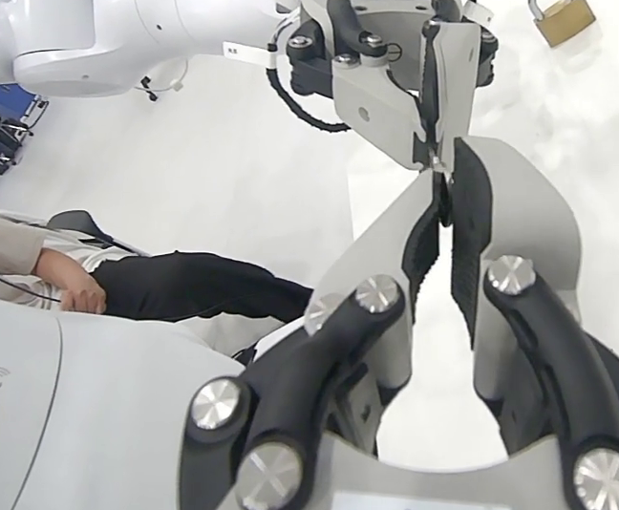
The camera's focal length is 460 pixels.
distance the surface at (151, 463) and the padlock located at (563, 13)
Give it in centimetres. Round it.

approximately 51 cm

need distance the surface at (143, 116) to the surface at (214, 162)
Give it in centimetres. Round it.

approximately 148 cm

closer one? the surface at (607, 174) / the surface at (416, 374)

the surface at (607, 174)

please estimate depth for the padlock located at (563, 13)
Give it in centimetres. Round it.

approximately 31 cm

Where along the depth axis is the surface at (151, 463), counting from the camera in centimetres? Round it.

approximately 46 cm

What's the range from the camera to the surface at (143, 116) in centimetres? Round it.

approximately 373 cm

